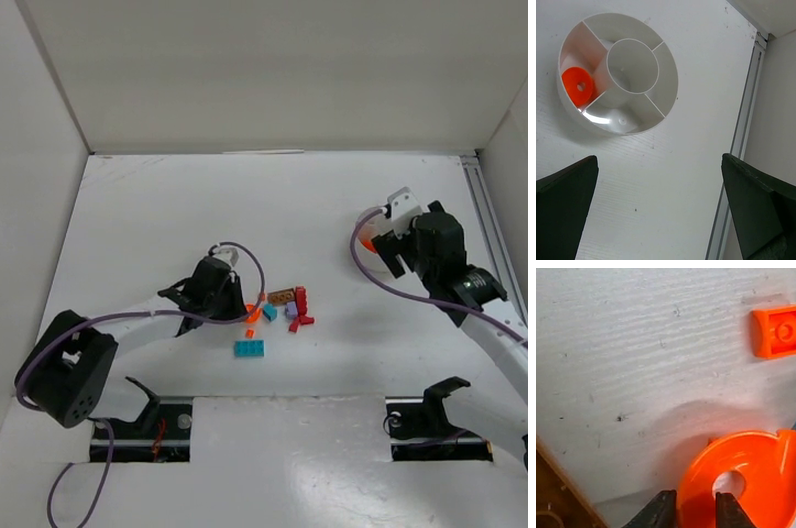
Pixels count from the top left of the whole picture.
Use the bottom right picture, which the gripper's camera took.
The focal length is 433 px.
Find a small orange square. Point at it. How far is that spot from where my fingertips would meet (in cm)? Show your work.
Where the fingertips would meet: pixel (692, 500), depth ≈ 14.9 cm
Small orange square: pixel (780, 331), depth ≈ 14.2 cm
Ahead = object depth - fingertip depth = 14.2 - 14.9 = -0.7 cm
Right of the fingertips ≈ 2.9 cm
Down from the fingertips ≈ -5.6 cm
Total distance = √(ahead² + right² + down²) = √((-0.7)² + 2.9² + (-5.6)²) = 6.3 cm
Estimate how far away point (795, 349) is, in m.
0.14
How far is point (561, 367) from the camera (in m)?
0.13
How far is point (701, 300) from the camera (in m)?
0.14
